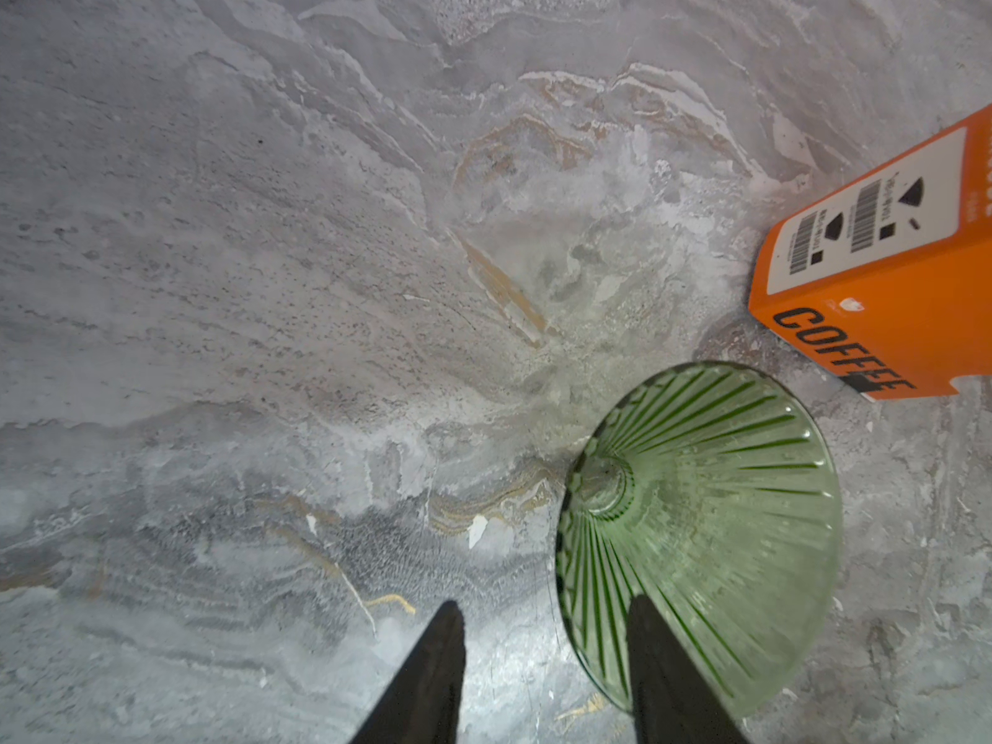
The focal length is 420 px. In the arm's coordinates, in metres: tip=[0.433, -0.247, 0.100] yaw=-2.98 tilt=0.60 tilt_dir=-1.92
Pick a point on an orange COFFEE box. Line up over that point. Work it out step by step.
Orange COFFEE box: pixel (927, 270)
Going straight down, the gripper lands at: (475, 522)
Gap right in the image ≈ 0.148 m
Gap up in the image ≈ 0.091 m
Image right, in the arm's axes = (cos(yaw), sin(yaw)) = (cos(-2.98), sin(-2.98)) = (-0.987, -0.161)
Image up, in the arm's axes = (-sin(yaw), cos(yaw)) = (0.161, -0.987)
Move = gap right * image right + gap up * image up = 0.148 * (-0.987, -0.161) + 0.091 * (0.161, -0.987) = (-0.131, -0.114) m
Target = tip + move = (0.433, -0.247) + (-0.131, -0.114) = (0.302, -0.361) m
Length of the move = sqrt((-0.131)^2 + (-0.114)^2) = 0.174 m
Lined up already (within 0.02 m)? 0.174 >= 0.02, so no
